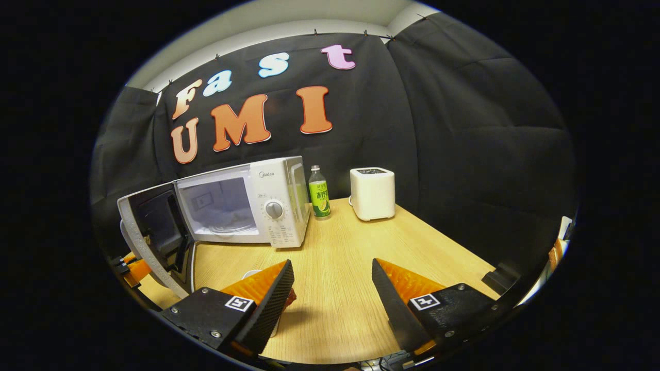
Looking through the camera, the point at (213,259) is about 34.5 centimetres away.
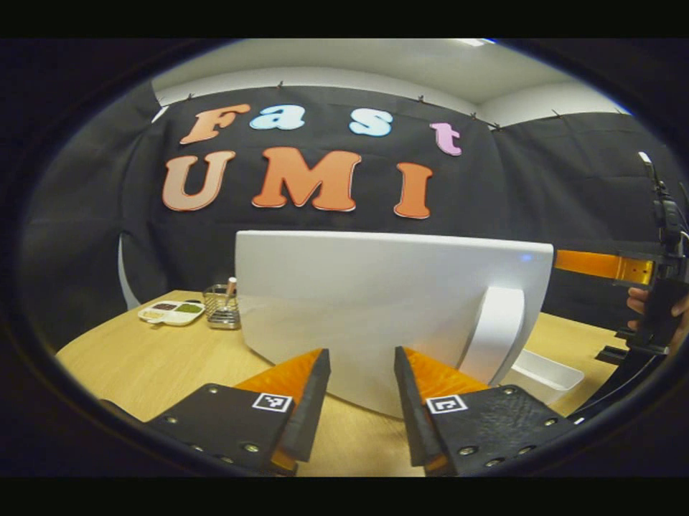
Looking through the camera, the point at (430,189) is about 79.1 centimetres away.
